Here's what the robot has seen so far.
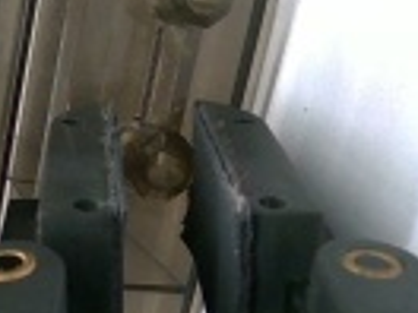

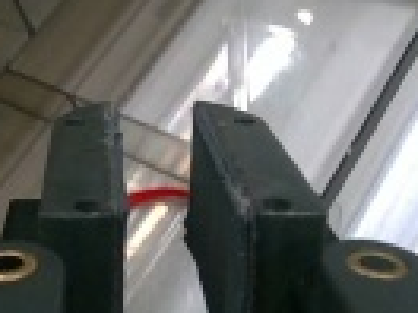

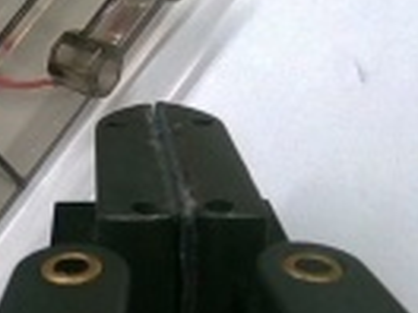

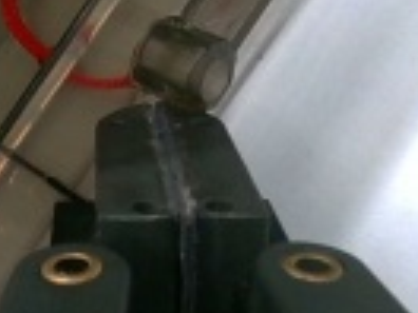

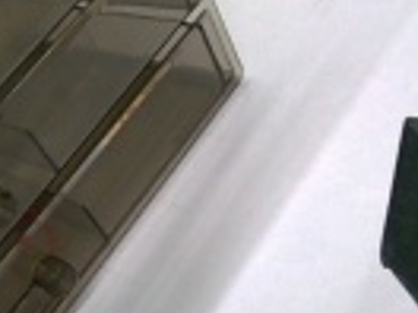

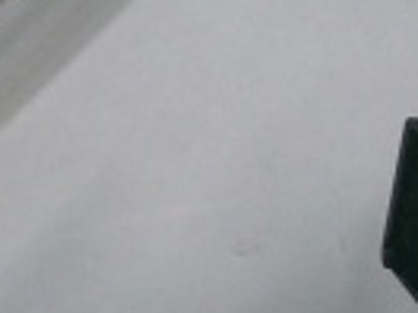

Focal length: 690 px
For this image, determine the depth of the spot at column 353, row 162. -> 14.5 centimeters
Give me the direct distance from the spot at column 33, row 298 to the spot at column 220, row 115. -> 5.9 centimeters
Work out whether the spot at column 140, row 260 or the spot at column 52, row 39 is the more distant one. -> The spot at column 52, row 39
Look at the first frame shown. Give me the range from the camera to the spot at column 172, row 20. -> 10.5 centimeters
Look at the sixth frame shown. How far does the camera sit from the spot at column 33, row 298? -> 14.3 centimeters
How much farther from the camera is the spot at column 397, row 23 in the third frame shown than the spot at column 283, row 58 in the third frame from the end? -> 2.5 centimeters
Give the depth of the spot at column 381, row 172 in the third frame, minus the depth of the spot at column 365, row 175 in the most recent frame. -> -2.0 centimeters
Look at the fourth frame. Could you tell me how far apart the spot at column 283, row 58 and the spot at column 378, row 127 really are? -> 2.0 centimeters
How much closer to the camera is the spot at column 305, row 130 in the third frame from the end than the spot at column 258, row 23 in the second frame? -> 8.5 centimeters
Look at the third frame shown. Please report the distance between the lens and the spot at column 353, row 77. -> 13.4 centimeters
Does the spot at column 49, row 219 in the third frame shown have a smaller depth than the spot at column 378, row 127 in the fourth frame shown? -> Nope
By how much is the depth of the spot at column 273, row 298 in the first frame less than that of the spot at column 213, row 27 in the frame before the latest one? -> 16.2 centimeters
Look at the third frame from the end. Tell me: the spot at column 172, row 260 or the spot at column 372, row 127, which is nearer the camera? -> The spot at column 172, row 260
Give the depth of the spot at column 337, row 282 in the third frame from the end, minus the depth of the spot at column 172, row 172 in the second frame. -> -9.6 centimeters
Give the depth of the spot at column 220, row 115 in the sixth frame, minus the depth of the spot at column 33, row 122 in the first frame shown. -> 5.9 centimeters
